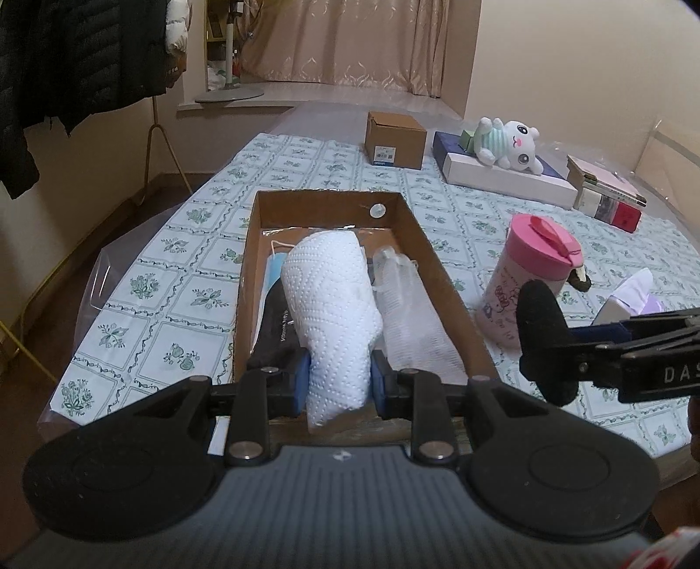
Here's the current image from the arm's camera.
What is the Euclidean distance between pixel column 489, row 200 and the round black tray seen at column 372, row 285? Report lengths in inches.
not in view
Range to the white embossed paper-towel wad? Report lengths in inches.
6.2 inches
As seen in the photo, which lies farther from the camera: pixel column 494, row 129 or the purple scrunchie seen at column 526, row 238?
no purple scrunchie in view
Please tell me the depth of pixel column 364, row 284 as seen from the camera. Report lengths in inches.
6.9 inches
